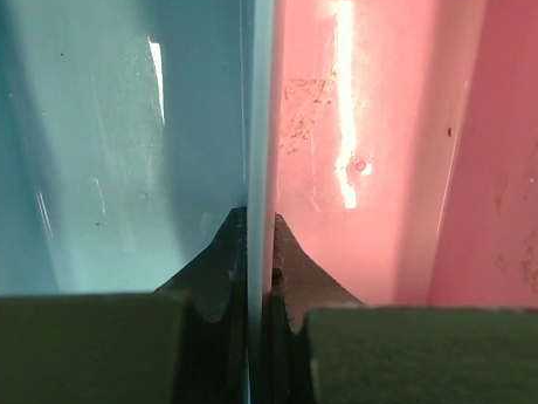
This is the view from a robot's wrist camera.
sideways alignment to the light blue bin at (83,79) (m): 0.055 left
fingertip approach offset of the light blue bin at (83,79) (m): 0.027
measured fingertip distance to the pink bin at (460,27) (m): 0.087
